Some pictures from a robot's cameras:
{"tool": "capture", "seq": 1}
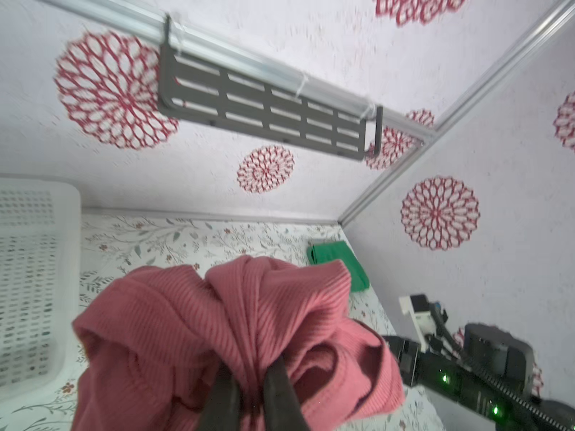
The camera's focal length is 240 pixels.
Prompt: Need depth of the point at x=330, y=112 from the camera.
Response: 54.2 centimeters.

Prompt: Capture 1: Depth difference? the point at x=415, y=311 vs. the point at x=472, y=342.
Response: 7.2 centimeters.

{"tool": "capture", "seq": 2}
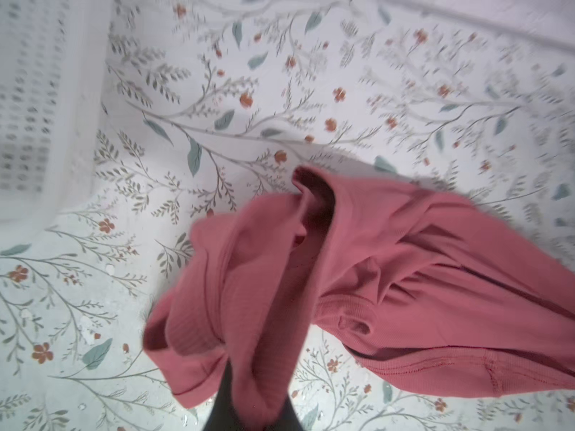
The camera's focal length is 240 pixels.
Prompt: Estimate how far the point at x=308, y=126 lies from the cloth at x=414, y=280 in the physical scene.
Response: 19.7 centimeters.

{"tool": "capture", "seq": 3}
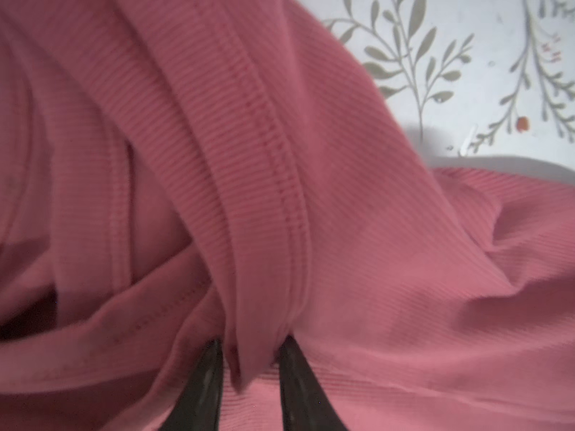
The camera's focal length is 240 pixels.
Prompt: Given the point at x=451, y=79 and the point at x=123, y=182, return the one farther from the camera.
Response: The point at x=451, y=79.

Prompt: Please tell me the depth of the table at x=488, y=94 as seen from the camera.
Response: 9.4 centimeters.

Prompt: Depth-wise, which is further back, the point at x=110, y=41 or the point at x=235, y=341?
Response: The point at x=235, y=341.

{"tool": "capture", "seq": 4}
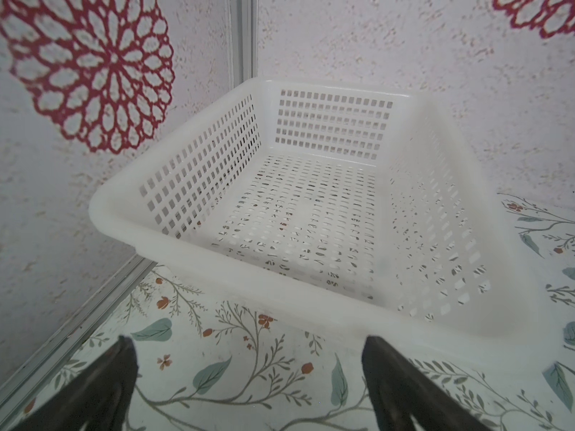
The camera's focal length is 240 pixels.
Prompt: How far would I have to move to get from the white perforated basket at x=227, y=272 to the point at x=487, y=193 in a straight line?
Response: 18.6 centimeters.

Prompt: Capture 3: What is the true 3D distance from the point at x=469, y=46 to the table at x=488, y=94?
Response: 1.7 centimeters.

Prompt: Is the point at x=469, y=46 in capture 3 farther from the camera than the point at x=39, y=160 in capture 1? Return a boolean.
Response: False

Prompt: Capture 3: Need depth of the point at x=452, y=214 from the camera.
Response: 9.6 centimeters.

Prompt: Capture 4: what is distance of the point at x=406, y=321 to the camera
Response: 11.9 centimeters.

